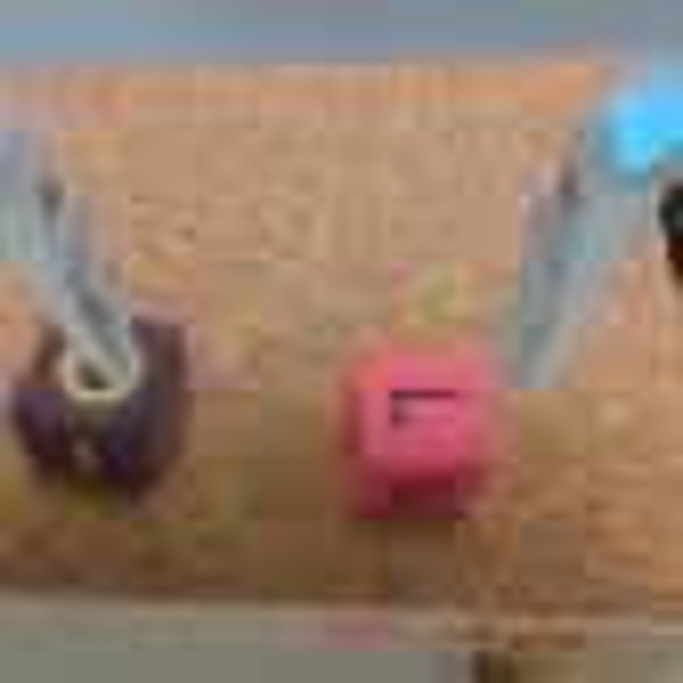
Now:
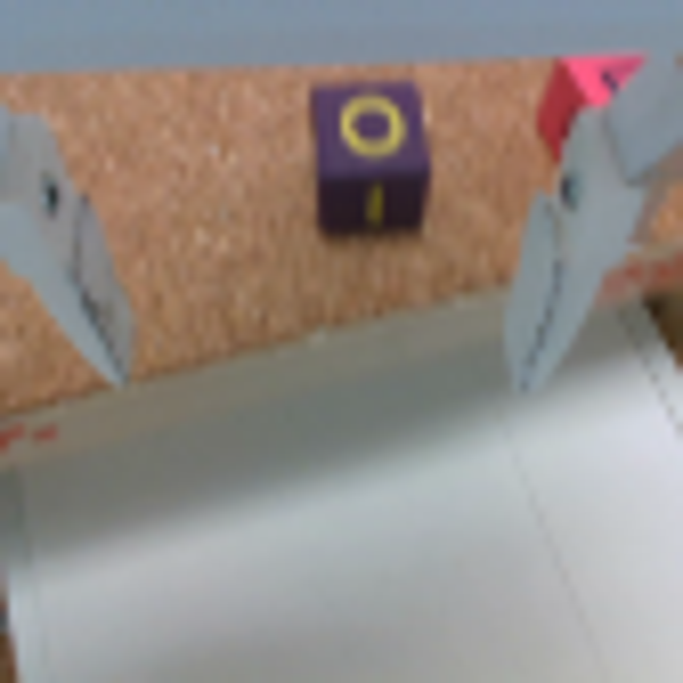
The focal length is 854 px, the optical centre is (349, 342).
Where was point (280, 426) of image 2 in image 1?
out of view
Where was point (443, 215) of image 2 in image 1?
[185, 488]
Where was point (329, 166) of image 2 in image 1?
[28, 402]
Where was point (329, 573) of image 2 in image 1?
out of view
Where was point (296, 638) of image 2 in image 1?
out of view
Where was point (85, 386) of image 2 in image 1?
out of view
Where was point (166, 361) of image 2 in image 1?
out of view
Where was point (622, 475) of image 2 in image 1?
out of view
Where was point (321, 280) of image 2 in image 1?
[1, 522]
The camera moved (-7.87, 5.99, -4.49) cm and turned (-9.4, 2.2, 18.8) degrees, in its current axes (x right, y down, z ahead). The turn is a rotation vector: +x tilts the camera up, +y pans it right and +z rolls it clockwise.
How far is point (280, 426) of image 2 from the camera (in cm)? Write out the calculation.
In image 1: out of view, so can't triangulate
Estimated depth ≈ 37.2 cm
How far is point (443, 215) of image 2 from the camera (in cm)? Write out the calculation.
In image 1: (185, 488)
Lens distortion: small
With the camera's turn undone = (185, 488) rotated by (9.4, -2.2, -18.8) degrees = (187, 399)
Disparity in x = 187 − 443 = -256 px
Pixels from centre = 187 − 349 = -162 px
Depth = (focal length × move right − pixels from centre × move ahead) ÷ disparity = (854 × (-7.87) − (-162) × (-4.49)) ÷ (-256) = (-6720.98 − 727.38) ÷ (-256) = -7448.36 ÷ (-256) = 29.1 cm
